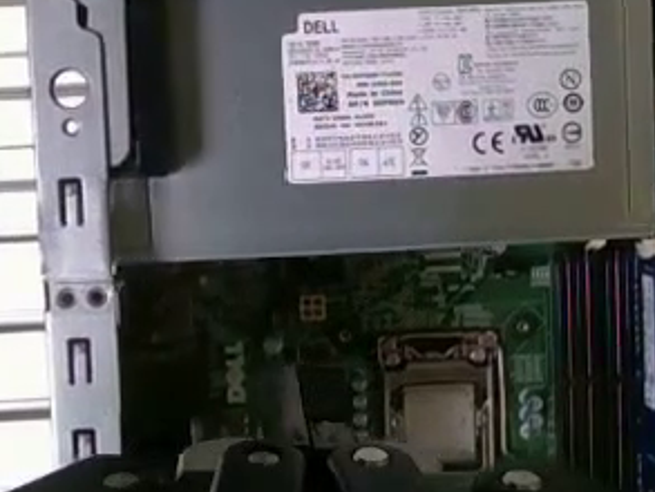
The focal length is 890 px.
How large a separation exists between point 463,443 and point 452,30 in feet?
0.708

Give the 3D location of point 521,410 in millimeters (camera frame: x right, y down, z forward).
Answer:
(81, 69, 393)

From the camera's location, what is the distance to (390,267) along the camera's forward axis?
37.7 cm

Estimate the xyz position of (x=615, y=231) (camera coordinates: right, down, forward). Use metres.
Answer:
(0.073, -0.004, 0.236)

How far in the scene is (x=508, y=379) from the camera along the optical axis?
39.0cm

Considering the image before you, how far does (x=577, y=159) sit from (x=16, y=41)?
0.785ft

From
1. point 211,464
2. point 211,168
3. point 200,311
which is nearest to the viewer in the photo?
point 211,464

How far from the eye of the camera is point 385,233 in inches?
9.00

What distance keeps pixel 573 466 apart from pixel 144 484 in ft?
1.030

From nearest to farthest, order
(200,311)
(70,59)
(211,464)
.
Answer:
1. (211,464)
2. (70,59)
3. (200,311)

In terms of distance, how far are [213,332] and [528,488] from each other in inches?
10.45

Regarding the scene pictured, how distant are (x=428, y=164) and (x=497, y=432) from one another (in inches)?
7.72

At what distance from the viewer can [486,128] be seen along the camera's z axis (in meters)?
0.227

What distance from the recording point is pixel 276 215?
224mm

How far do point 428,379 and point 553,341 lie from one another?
0.056 m

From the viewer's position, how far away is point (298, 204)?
0.224m

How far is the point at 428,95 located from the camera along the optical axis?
0.736ft

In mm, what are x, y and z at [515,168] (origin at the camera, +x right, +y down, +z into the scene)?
(47, -20, 230)

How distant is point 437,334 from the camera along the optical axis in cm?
38.2

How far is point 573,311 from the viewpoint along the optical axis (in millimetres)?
384

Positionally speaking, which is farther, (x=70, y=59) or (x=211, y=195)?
(x=211, y=195)

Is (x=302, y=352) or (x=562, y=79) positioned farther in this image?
(x=302, y=352)

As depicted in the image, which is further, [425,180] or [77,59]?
[425,180]
